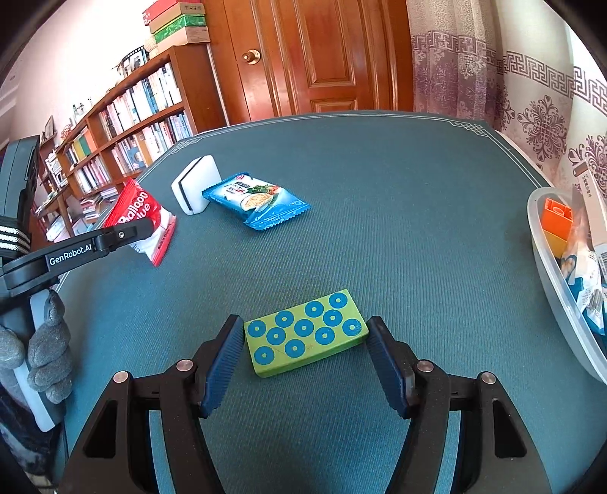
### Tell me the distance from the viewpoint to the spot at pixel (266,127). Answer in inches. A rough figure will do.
About 16 in.

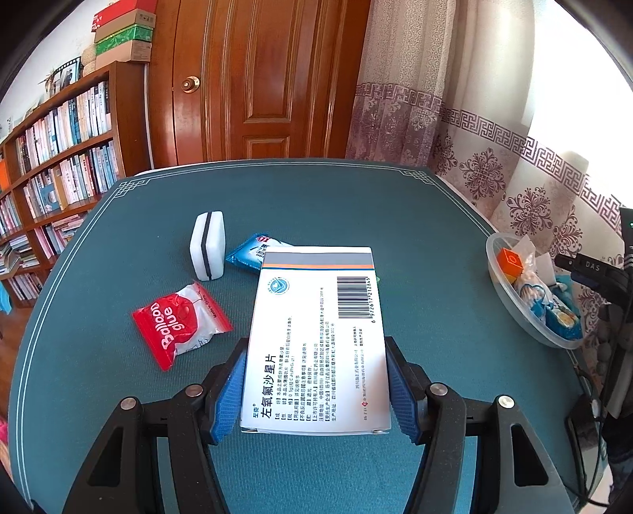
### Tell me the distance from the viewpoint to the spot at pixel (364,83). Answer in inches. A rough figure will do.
About 22 in.

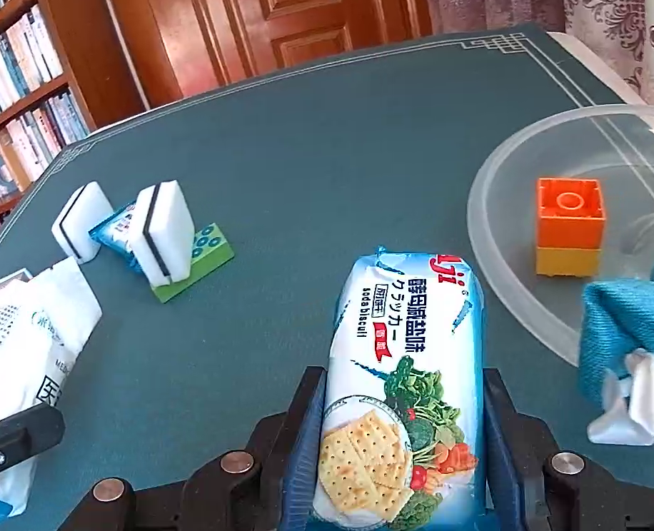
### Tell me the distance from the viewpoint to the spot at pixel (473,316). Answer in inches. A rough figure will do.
About 4 in.

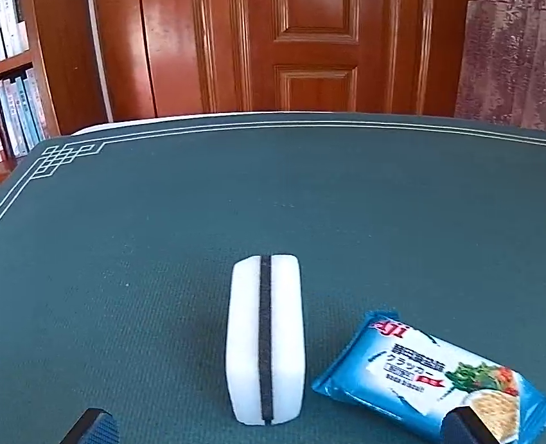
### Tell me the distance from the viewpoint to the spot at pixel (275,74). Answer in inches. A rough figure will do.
About 34 in.

